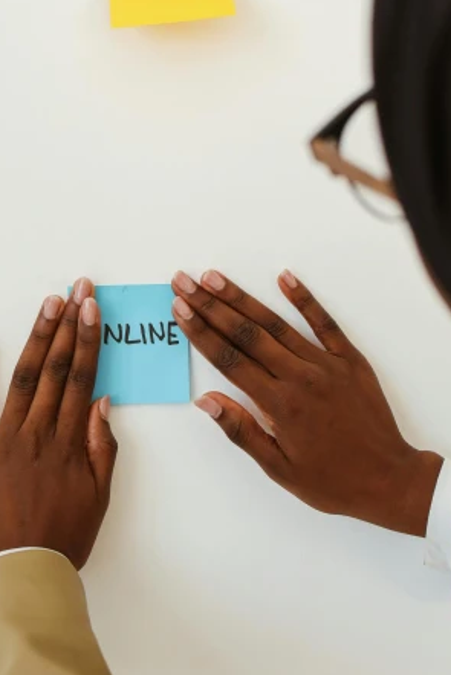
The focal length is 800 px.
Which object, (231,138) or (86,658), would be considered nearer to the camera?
(86,658)

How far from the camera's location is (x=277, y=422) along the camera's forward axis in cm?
75

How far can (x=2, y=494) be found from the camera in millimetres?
700

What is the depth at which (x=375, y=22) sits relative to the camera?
0.37 metres

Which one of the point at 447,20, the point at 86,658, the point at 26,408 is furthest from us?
the point at 26,408

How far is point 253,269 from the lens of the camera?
0.77m

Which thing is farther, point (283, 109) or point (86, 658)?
point (283, 109)

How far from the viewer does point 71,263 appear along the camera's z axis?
2.43 ft

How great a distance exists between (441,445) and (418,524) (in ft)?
0.28

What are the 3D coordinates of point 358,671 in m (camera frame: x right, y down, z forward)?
(0.12, 0.31, 0.79)

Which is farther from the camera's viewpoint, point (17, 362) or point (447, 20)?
point (17, 362)

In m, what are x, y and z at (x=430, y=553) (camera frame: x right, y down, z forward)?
(0.19, 0.20, 0.79)

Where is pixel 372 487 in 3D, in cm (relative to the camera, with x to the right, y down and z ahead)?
(13, 14, 76)

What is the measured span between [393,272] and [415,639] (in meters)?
0.35

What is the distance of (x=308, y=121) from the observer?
77 centimetres

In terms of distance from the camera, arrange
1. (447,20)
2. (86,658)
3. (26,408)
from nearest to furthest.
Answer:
1. (447,20)
2. (86,658)
3. (26,408)

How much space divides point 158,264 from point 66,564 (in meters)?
0.28

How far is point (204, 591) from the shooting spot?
2.52ft

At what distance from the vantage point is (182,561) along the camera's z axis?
30.2 inches

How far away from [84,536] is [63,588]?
0.07 meters

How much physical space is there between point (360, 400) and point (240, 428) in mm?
116

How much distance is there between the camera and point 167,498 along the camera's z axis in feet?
2.50

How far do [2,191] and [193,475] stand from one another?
320 mm
